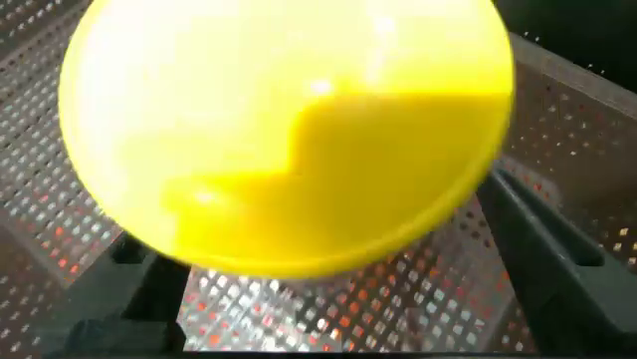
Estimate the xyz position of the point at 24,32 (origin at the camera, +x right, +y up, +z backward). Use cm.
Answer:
(-29.5, 15.1, -32.7)

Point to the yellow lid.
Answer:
[289, 130]

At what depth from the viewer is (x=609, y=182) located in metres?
0.23

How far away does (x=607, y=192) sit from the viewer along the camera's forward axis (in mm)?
231

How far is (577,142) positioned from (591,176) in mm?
26

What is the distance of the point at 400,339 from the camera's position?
235 mm

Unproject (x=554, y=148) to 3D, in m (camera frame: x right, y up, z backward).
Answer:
(0.179, 0.026, -0.246)

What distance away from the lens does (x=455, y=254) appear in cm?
25.7

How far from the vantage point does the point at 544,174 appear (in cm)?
25.1

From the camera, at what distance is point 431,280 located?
0.823ft

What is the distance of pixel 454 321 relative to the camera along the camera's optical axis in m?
0.24

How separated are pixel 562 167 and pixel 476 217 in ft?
0.24

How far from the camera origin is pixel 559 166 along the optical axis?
0.25 meters

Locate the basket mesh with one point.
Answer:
(557, 119)
